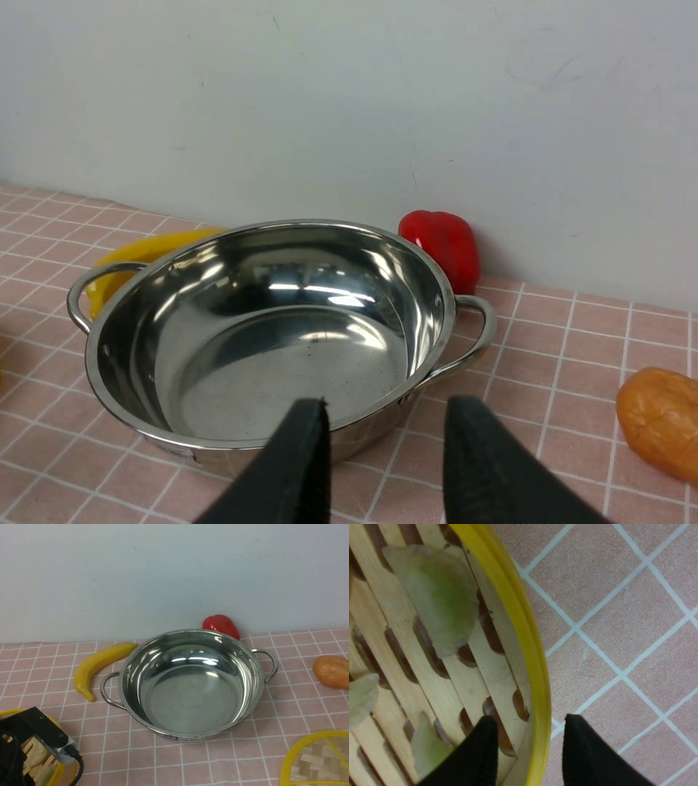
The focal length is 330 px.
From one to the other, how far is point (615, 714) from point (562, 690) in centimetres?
3.5

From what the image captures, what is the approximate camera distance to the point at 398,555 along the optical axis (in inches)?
5.51

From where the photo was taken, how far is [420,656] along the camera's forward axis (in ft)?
0.51

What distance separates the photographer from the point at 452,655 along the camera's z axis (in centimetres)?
15.3

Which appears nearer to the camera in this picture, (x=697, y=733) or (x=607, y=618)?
(x=607, y=618)

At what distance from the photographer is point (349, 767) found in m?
0.17

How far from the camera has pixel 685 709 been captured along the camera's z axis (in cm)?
19.3

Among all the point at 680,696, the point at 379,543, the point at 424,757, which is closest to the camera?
the point at 379,543

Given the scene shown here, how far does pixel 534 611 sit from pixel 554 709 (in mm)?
58

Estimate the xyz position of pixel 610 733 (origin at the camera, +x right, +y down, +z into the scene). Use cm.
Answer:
(5.1, 4.7, 19.4)

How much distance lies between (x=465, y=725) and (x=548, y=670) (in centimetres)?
5.3

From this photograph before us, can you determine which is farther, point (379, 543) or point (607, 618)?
point (607, 618)

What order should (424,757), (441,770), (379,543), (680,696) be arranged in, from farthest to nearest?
(680,696) → (424,757) → (379,543) → (441,770)

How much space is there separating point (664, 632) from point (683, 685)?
0.117ft

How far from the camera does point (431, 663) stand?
157 mm

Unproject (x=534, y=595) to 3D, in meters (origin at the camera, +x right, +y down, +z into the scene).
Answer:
(0.006, -0.030, 0.164)

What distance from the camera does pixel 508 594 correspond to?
0.11 metres

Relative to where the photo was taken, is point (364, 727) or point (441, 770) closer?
point (441, 770)

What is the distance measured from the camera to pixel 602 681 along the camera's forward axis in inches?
7.20

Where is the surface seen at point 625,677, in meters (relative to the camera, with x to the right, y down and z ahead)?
(0.057, 0.013, 0.183)

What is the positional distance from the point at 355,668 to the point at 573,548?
117mm

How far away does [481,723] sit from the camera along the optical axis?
108 mm

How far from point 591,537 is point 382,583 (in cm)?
9.8
